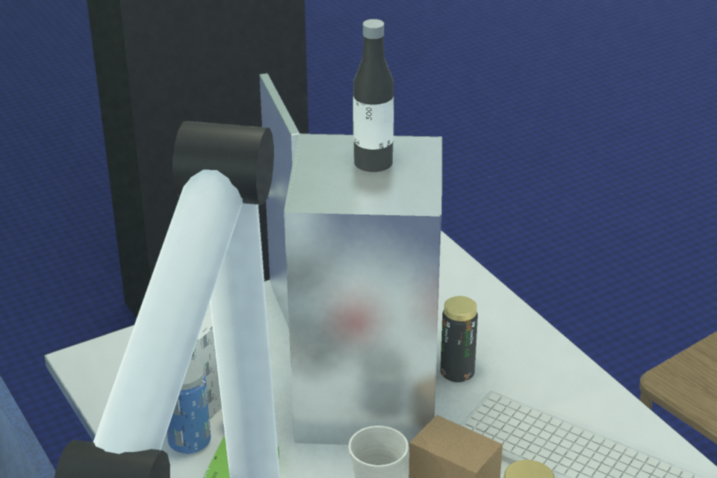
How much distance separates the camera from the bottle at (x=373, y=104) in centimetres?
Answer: 199
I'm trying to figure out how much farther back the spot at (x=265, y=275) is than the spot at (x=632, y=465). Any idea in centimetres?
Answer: 177
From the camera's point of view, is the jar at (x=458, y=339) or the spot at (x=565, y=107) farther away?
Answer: spot at (x=565, y=107)
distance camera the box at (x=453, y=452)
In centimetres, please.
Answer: 208
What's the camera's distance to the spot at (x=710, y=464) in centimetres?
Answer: 216
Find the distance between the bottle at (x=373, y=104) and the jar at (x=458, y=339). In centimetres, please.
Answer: 49
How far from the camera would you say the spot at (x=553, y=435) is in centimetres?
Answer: 220
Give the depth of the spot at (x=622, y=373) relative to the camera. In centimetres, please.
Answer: 373
